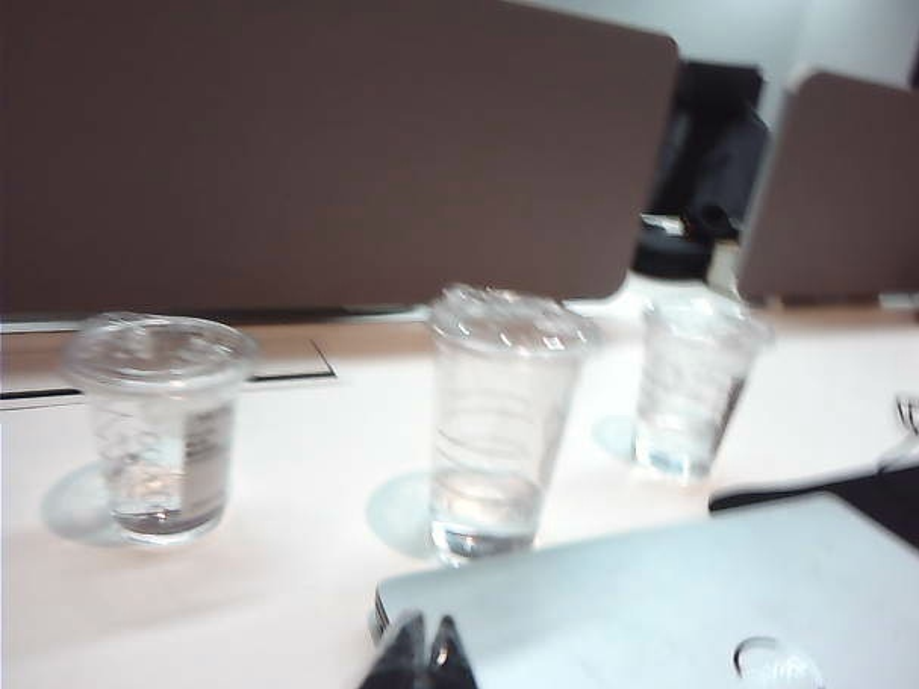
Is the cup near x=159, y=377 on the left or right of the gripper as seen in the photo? left
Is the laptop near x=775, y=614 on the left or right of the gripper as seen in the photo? right
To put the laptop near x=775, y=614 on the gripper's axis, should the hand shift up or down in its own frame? down
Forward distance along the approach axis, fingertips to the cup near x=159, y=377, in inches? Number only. 8.8
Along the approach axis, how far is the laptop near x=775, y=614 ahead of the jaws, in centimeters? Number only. 19.2
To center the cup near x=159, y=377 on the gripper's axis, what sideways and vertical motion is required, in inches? 6.2 left, 3.5 down
